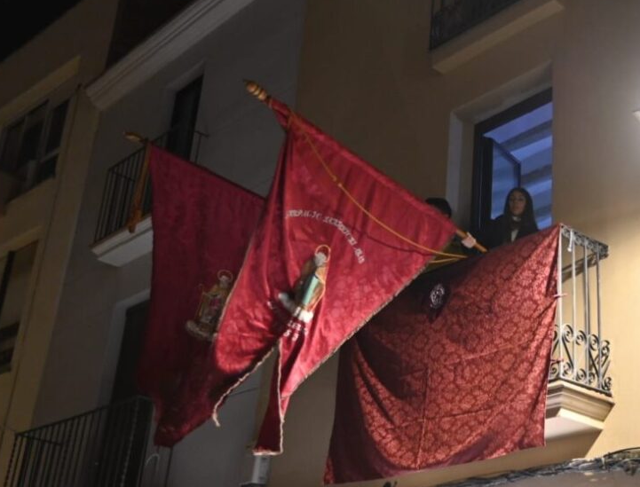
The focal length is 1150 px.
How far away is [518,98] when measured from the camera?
923 centimetres

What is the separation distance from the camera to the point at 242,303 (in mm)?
7309

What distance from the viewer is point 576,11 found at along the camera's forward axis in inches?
346

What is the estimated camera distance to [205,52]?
1345cm

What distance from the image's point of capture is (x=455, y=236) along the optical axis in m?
8.31

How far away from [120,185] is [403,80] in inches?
183

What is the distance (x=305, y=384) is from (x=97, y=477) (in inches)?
125

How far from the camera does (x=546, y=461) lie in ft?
24.2

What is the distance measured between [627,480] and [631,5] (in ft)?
11.6

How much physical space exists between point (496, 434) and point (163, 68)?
27.3ft

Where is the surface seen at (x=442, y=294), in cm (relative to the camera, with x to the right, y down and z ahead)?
(87, 36, 814)

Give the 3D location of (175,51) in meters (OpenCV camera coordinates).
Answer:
(-1.76, -2.34, 13.98)

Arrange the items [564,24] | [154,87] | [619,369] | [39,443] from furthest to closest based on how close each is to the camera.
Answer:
[154,87] → [39,443] → [564,24] → [619,369]

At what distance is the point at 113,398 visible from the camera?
12280 millimetres

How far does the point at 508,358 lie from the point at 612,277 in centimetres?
91

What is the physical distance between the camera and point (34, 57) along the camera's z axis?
1747 cm

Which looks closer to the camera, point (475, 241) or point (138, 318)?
point (475, 241)

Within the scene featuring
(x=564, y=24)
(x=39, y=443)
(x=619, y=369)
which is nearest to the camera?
(x=619, y=369)

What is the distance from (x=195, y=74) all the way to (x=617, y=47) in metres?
6.45

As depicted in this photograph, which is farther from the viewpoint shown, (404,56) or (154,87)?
(154,87)

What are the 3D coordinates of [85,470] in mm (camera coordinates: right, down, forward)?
(-2364, 2292, 11576)

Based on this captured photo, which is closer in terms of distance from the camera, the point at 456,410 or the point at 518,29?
the point at 456,410

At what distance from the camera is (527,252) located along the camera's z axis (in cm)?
758
